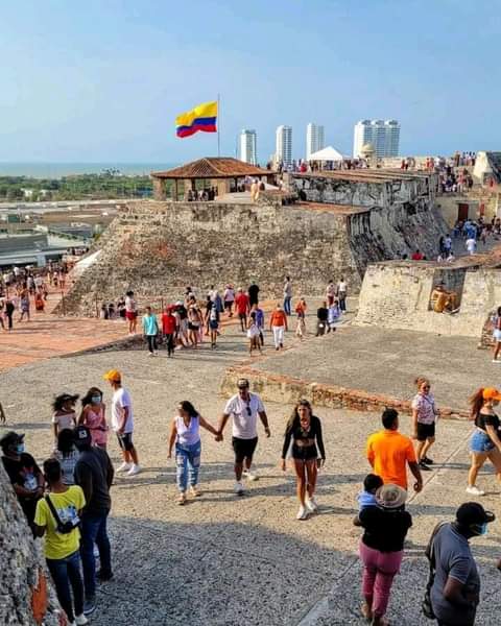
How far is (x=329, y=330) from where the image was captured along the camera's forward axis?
1346 cm

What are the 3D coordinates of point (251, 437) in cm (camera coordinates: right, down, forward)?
(0, 111, 588)

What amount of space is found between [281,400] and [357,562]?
171 inches

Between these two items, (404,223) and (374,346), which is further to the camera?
(404,223)

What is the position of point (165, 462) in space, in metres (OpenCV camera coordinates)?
(-0.88, 1.56, 6.90)

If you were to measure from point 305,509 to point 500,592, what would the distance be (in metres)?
1.64

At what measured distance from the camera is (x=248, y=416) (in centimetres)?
582

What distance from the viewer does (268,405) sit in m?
8.87

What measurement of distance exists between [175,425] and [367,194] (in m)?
17.9

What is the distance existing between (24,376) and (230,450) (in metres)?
5.53

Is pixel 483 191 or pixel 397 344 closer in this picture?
pixel 397 344

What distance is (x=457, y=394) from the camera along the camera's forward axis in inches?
315

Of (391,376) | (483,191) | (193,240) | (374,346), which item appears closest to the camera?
(391,376)

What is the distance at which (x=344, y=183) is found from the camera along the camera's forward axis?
2228 cm

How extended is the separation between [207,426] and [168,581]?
1580 mm

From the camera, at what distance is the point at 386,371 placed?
9.07m

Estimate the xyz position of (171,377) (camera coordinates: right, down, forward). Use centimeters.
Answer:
(-132, 107, 1109)

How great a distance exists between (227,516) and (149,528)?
0.63 metres

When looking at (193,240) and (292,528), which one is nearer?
(292,528)

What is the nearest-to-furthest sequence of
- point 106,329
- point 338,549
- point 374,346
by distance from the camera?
point 338,549, point 374,346, point 106,329

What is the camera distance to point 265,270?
20547mm

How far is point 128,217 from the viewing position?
22719 mm

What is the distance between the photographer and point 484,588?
4.25 meters
